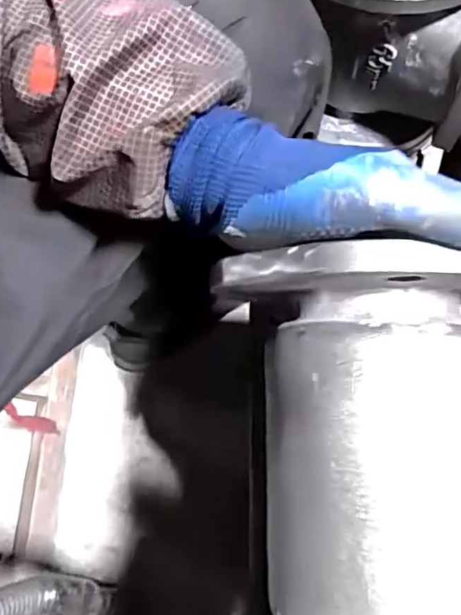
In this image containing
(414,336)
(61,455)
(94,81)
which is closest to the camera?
(94,81)

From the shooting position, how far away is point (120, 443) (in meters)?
0.644

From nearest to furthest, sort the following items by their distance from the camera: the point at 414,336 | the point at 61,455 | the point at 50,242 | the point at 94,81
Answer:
the point at 94,81, the point at 414,336, the point at 50,242, the point at 61,455

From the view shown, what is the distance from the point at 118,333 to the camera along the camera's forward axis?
1.958 ft

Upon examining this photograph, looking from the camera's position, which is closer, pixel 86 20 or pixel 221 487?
pixel 86 20

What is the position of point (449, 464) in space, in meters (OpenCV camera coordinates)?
(0.091, 0.059, 0.260)

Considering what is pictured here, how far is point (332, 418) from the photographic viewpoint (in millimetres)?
267

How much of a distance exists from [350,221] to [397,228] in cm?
1.9

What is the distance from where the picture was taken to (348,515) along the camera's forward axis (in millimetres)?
263

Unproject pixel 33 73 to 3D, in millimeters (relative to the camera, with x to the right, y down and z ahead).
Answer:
(-95, -111, 231)

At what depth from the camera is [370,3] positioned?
35.4cm

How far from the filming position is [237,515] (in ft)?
2.044

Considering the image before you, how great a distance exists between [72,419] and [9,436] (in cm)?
7.5

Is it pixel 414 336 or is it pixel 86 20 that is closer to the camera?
pixel 86 20

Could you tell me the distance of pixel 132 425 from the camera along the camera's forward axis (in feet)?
2.130

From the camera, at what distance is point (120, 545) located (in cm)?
61.9

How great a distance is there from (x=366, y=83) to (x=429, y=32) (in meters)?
0.074

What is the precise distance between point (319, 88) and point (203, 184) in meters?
0.116

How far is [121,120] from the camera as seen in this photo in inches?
9.27

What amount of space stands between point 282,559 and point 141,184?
7.24 inches

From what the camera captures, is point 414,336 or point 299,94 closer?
point 414,336

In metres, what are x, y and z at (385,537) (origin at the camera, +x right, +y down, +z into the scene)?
(0.061, 0.086, 0.258)

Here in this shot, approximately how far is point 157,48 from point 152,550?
1.707 feet
